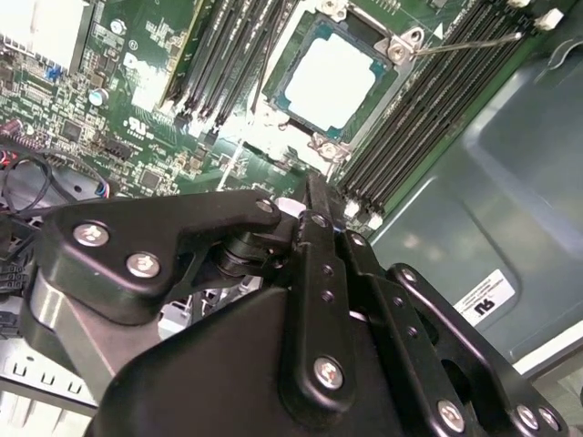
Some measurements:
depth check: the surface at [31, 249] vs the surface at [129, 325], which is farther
surface at [31, 249]
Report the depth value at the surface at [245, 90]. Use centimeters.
22.4
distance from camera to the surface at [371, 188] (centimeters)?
25.4
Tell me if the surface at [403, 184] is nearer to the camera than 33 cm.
Yes
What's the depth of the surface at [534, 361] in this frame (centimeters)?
12.6
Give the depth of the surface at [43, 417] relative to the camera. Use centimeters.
47.3
